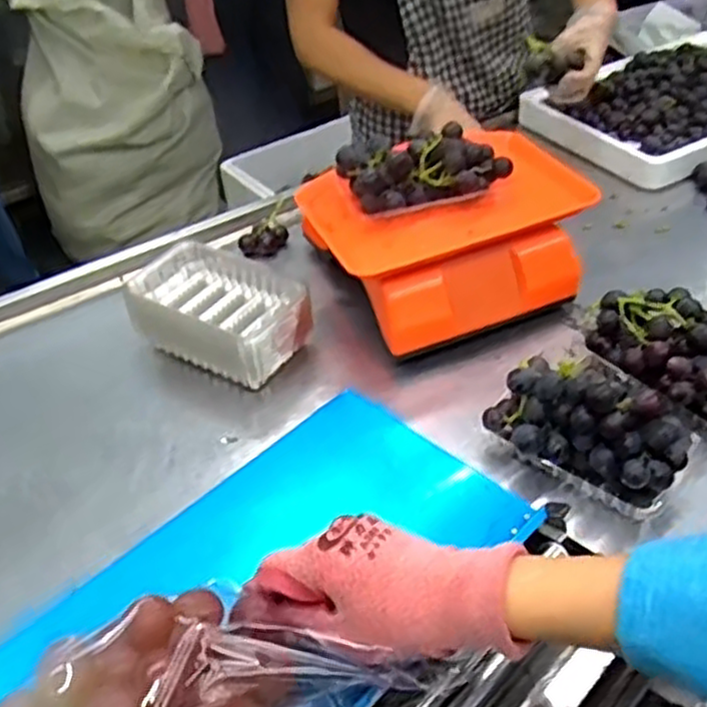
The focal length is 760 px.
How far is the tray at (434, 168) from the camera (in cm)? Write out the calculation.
Edge pixels: (350, 190), (507, 157)
Physical span: about 17.6 cm
Span in pixels = sqrt((507 - 350)^2 + (190 - 157)^2) = 160 px
Depth = focal length * physical span / span in pixels = 760 * 17.6 / 160 = 83.6 cm
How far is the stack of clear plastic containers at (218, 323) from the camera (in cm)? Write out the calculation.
Edge pixels: (133, 275), (300, 346)
Physical span: about 20.1 cm
Span in pixels = sqrt((300 - 133)^2 + (346 - 275)^2) = 181 px
Depth = focal length * physical span / span in pixels = 760 * 20.1 / 181 = 84.4 cm
